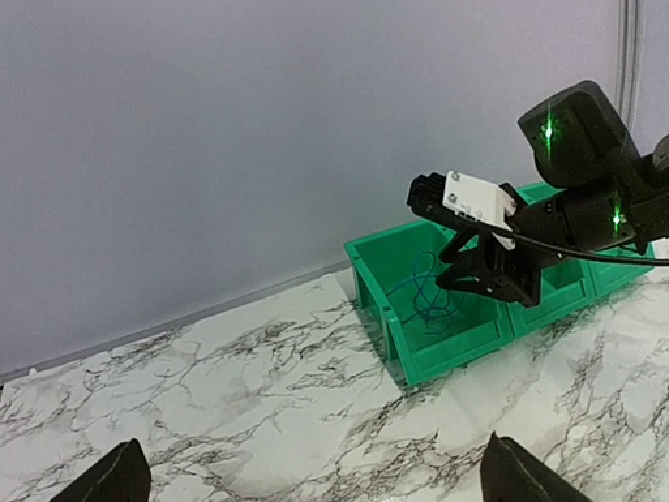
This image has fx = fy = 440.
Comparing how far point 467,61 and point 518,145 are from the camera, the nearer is point 467,61.
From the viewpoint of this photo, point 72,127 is 0.413 metres away.
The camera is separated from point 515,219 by 0.354 metres.
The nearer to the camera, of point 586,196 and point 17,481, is point 586,196.
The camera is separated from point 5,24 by 0.327 metres.
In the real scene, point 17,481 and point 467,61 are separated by 0.775 metres, point to point.
